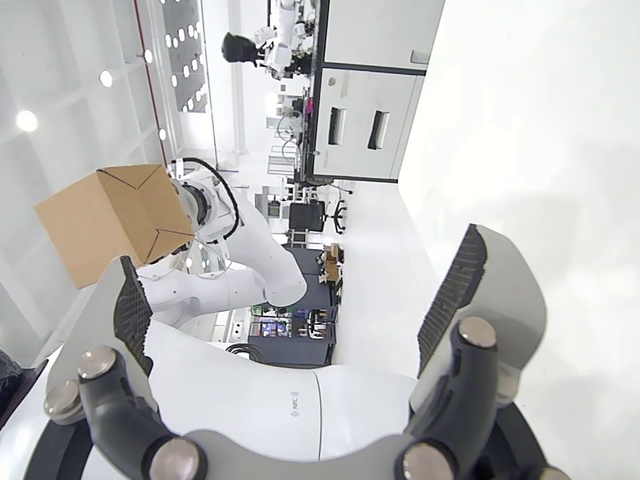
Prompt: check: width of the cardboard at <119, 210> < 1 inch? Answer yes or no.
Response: no

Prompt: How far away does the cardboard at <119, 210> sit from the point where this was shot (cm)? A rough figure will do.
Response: 26 centimetres

